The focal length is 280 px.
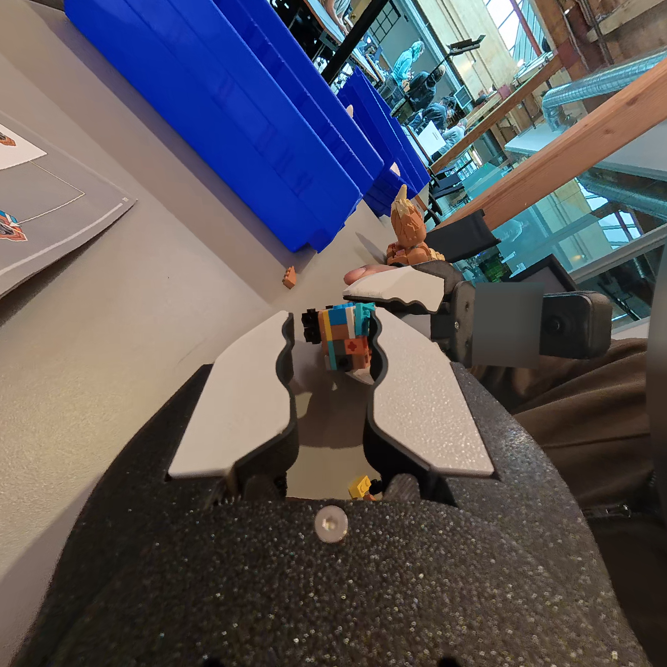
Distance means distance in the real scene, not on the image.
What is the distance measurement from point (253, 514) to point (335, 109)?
477mm

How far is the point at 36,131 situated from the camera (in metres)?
0.17

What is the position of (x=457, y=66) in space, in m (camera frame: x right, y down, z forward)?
(2.200, -4.729, 4.957)

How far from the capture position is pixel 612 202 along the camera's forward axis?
147.64 inches

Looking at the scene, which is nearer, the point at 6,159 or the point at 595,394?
the point at 6,159

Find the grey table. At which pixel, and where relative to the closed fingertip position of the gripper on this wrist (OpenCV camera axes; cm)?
(108,361), offset (-11.7, 2.4, 0.2)

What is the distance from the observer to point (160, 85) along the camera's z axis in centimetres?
24.6

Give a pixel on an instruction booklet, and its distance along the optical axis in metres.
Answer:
(54, 216), 0.148 metres

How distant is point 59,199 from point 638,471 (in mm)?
497

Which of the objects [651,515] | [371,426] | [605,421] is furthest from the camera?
[605,421]

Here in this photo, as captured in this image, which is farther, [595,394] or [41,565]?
[595,394]

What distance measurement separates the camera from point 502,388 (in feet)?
1.35

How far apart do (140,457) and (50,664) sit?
0.109 ft

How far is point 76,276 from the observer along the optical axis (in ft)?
0.50

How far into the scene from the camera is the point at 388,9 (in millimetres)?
4626

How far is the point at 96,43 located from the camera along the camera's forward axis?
240 millimetres

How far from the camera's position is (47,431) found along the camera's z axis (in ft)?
0.39

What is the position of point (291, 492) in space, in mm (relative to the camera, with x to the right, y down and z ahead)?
(-28, 105, 186)

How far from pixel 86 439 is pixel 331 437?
15.8 centimetres
